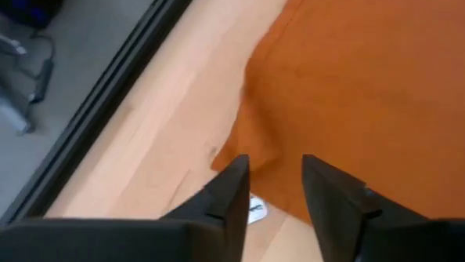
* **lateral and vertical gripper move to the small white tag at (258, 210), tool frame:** 0.6 cm to the left and 7.5 cm down
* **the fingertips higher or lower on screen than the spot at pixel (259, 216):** higher
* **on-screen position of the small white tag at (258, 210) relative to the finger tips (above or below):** below
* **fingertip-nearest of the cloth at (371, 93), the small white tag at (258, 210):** the small white tag
